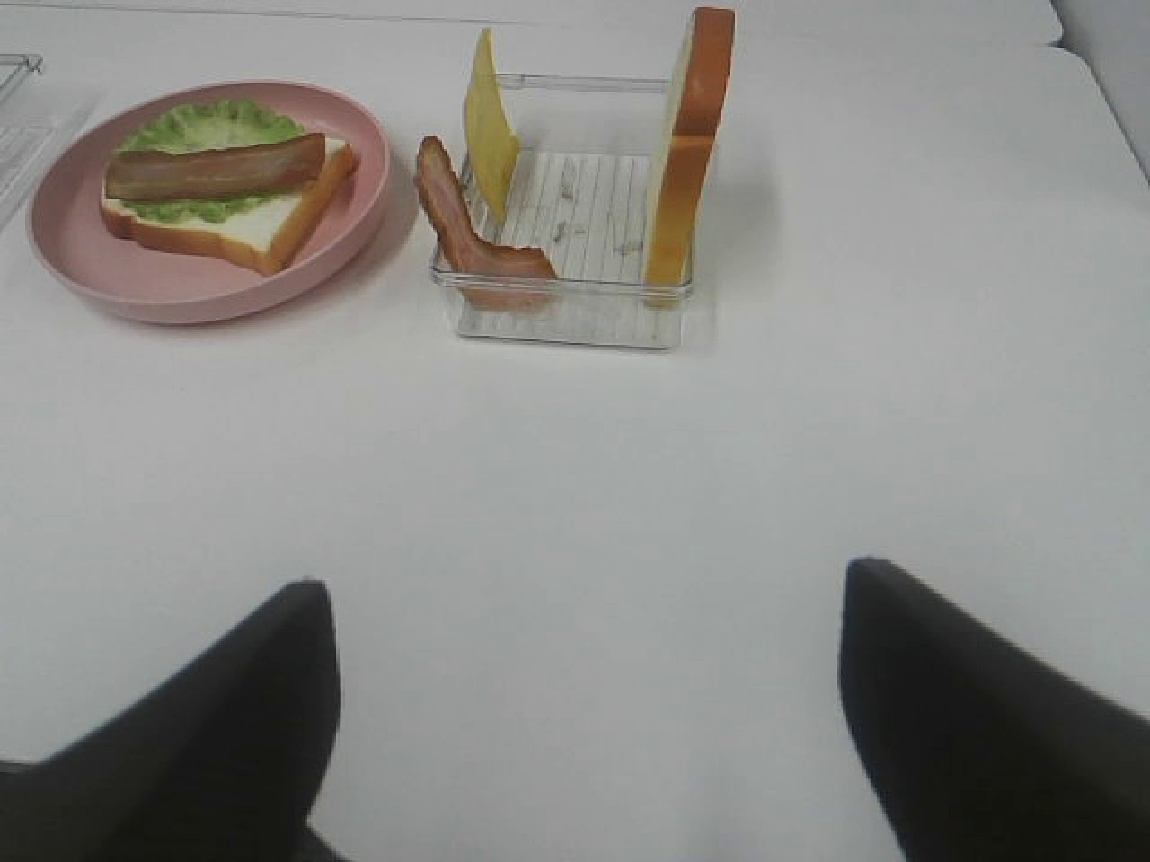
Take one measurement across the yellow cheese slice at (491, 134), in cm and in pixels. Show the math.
Physical span ≈ 9.2 cm
Endpoints: (476, 45), (504, 206)
Span in pixels = sqrt((504 - 476)^2 + (206 - 45)^2) = 163 px
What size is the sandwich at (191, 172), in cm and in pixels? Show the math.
Physical span ≈ 12.8 cm
Endpoints: (113, 155), (328, 203)
Span in pixels = sqrt((328 - 113)^2 + (203 - 155)^2) = 220 px
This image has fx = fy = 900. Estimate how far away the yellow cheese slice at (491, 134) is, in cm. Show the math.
Distance = focal length * physical span / span in pixels = 900 * 9.2 / 163 = 50.8 cm
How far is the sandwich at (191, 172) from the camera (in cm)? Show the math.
Distance = focal length * physical span / span in pixels = 900 * 12.8 / 220 = 52.4 cm
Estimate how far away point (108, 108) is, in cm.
62.9
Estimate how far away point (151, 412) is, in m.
0.455
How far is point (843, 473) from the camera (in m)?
0.423
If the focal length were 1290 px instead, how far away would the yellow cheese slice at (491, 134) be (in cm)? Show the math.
Distance = focal length * physical span / span in pixels = 1290 * 9.2 / 163 = 72.8 cm
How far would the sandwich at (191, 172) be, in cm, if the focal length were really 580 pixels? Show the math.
Distance = focal length * physical span / span in pixels = 580 * 12.8 / 220 = 33.7 cm
